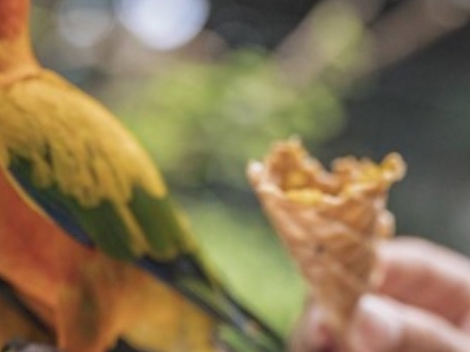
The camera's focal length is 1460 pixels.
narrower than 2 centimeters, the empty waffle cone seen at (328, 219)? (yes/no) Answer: No.
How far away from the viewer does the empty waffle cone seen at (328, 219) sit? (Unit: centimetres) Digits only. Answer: 38.3
